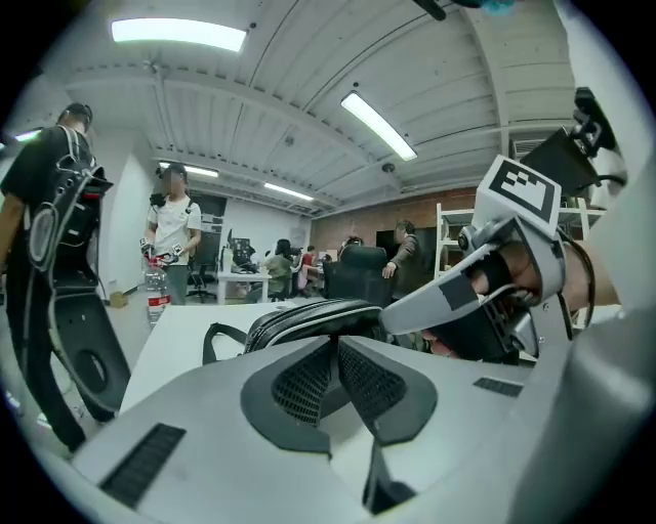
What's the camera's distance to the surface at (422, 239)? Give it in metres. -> That's 2.502 m.
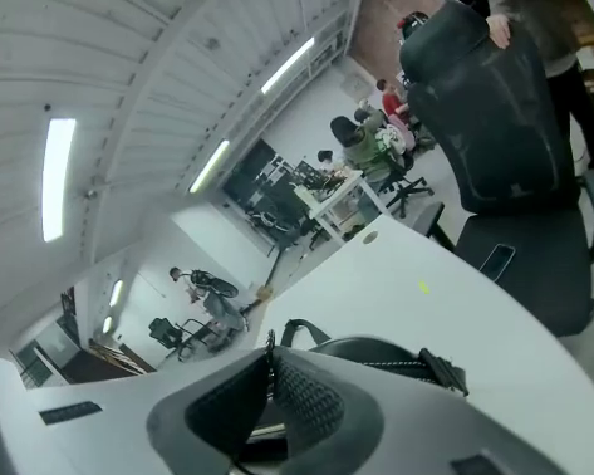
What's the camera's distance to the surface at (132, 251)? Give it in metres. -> That's 3.296 m.
